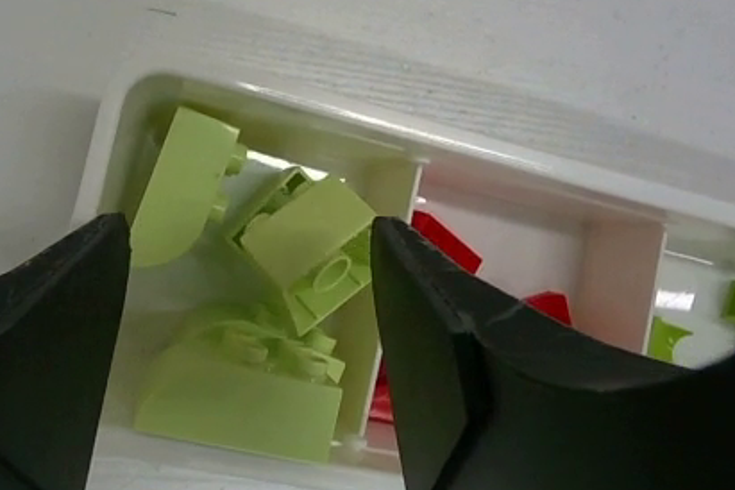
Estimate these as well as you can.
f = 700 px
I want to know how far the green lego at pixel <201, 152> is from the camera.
19.9 centimetres.
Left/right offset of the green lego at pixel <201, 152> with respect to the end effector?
1.8 centimetres left.
